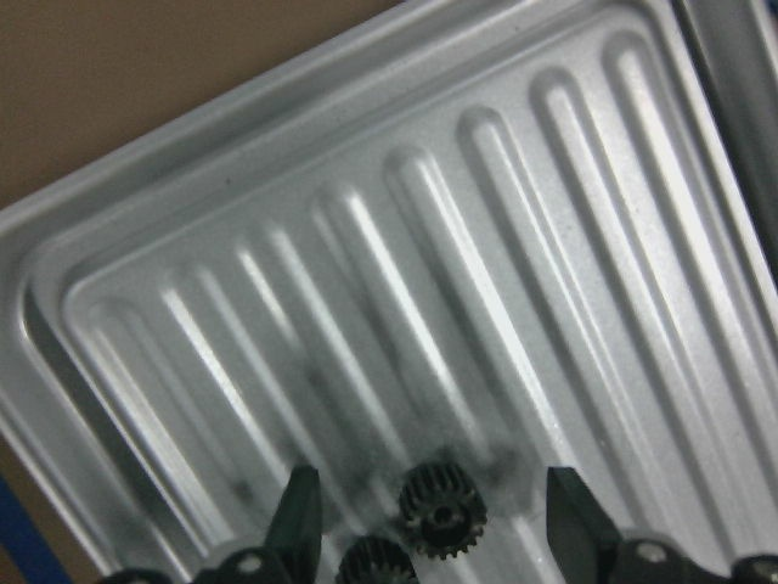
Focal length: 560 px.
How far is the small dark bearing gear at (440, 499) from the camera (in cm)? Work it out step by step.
Actual size ≈ 2.4 cm
Edge pixels: (432, 463), (453, 555)
Apparent size = √((453 - 432)² + (555 - 463)²) = 94 px
Depth = focal length × actual size / apparent size = 560 × 2.4 / 94 = 14.3 cm
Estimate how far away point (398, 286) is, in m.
0.146
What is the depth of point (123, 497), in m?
0.145
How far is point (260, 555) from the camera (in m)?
0.110
